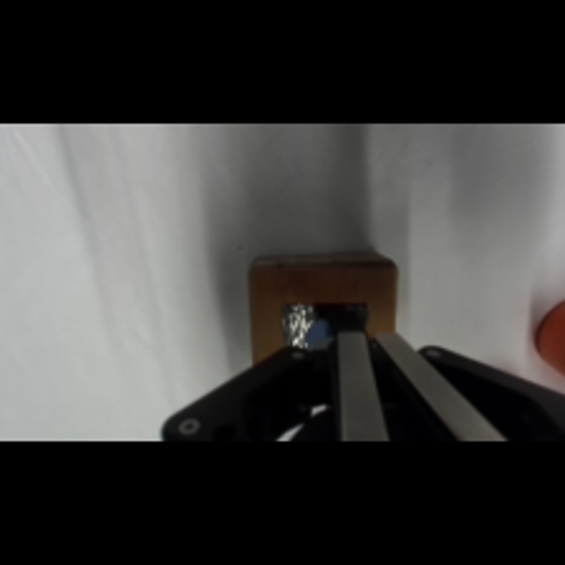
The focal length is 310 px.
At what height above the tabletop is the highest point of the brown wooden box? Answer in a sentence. Measured up from the tabletop, the highest point of the brown wooden box is at 3.8 centimeters.
